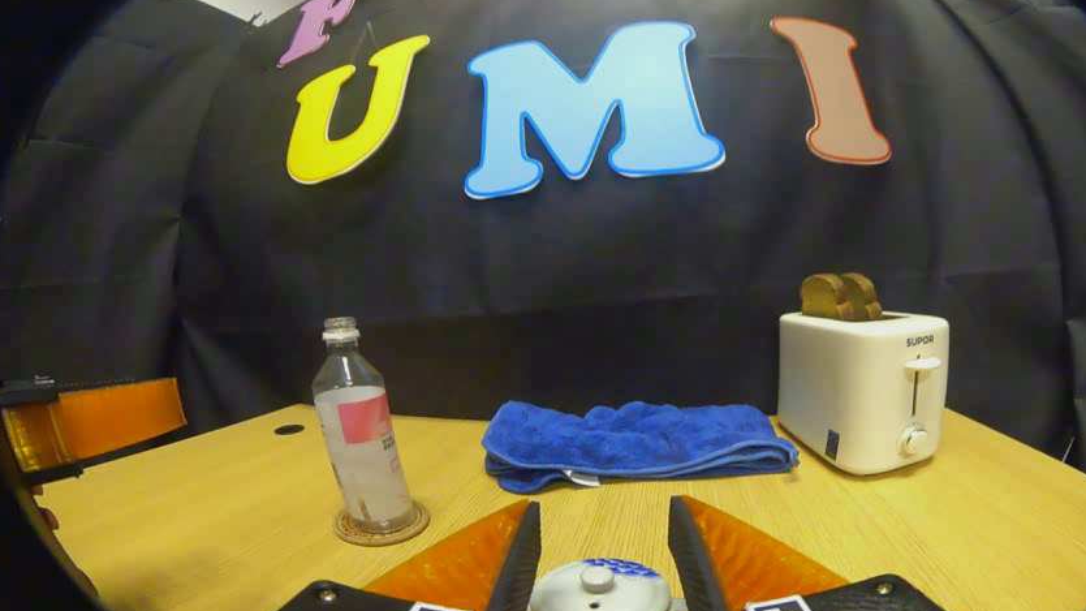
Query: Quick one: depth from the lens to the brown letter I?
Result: 473 millimeters
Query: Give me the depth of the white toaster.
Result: 300 millimeters
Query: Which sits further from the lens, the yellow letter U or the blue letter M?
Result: The yellow letter U
